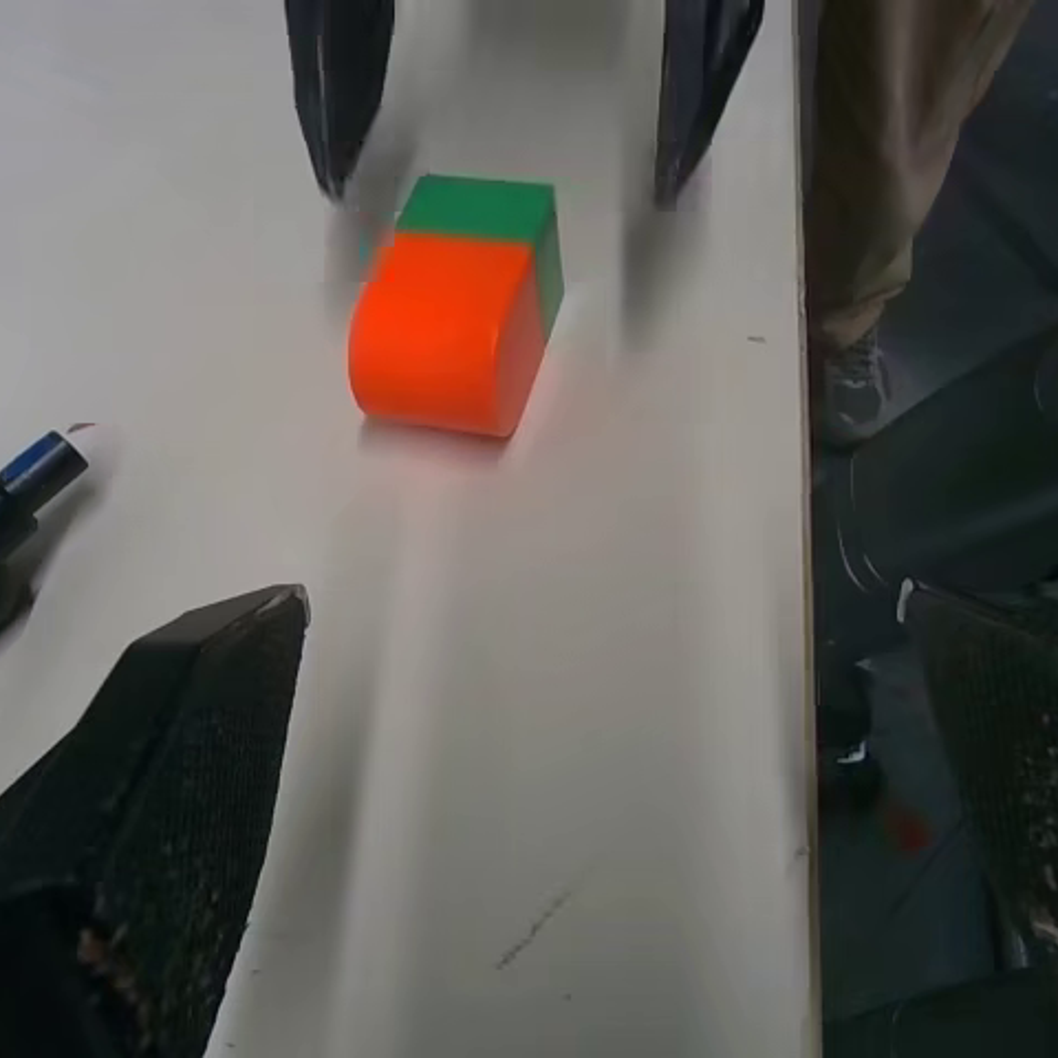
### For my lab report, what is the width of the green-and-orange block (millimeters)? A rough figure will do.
Approximately 41 mm

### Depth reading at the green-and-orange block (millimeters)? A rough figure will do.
Approximately 168 mm

